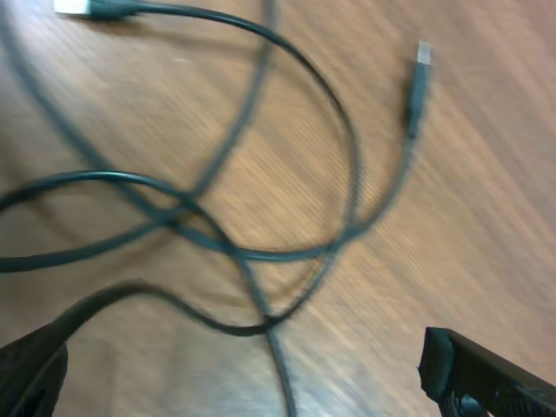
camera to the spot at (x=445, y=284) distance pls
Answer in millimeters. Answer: 199
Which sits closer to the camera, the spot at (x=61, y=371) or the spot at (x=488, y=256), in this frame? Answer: spot at (x=61, y=371)
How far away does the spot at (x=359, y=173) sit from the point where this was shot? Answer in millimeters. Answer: 183
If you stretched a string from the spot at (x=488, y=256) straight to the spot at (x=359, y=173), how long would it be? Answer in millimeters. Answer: 94
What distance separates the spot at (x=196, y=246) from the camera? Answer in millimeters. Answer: 146
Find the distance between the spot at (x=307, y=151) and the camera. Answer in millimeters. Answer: 171
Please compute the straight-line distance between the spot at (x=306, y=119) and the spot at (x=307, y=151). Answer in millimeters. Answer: 15
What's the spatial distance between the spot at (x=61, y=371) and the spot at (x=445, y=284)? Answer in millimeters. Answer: 178
